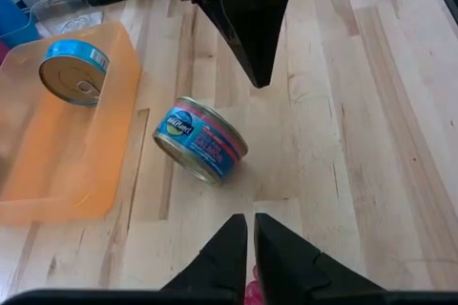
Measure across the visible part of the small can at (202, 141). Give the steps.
Actual size ≈ 7.5 cm
Edge pixels: (167, 113), (233, 167)
Apparent size = √((233 - 167)² + (167 - 113)²) = 85 px
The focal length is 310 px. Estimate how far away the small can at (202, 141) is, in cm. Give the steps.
Depth = focal length · actual size / apparent size = 310 · 7.5 / 85 = 27.4 cm
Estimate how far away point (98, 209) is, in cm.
32.4
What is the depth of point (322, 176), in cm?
29.1
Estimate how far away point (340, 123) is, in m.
0.314
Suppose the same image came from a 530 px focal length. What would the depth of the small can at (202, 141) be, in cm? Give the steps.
Depth = focal length · actual size / apparent size = 530 · 7.5 / 85 = 46.8 cm
